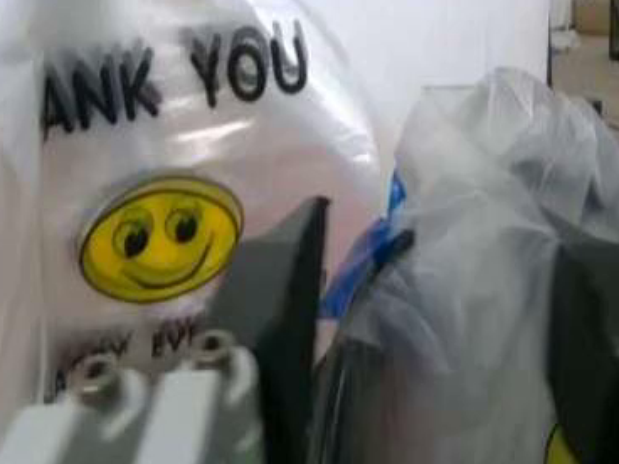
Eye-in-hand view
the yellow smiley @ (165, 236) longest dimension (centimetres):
10.3
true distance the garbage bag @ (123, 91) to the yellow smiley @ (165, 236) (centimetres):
8.0
